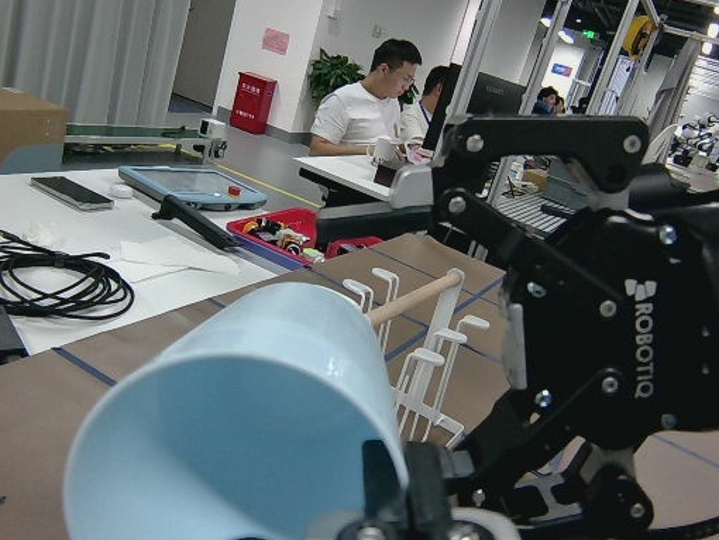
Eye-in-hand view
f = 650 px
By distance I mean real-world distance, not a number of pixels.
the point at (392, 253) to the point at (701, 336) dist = 112.4 centimetres
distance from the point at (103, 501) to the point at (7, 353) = 66.7 centimetres
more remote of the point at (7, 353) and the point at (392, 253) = The point at (392, 253)
